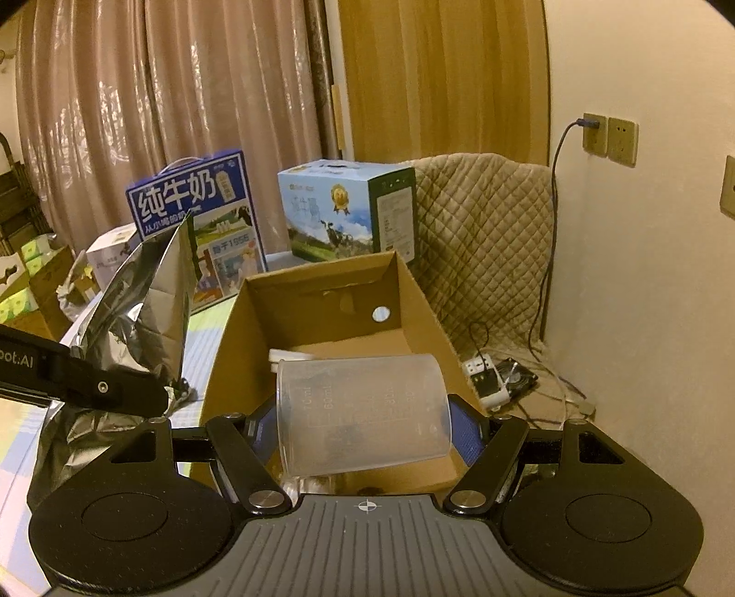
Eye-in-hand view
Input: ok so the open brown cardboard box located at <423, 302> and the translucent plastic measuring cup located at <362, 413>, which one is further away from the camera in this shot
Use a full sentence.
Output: As for the open brown cardboard box located at <423, 302> and the translucent plastic measuring cup located at <362, 413>, the farther away is the open brown cardboard box.
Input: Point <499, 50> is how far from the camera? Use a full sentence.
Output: The z-distance from the camera to point <499, 50> is 57.4 cm.
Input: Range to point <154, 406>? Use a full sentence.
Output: Point <154, 406> has a depth from the camera of 14.1 cm.
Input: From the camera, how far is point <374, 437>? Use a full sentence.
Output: The range from the camera to point <374, 437> is 12.0 cm.
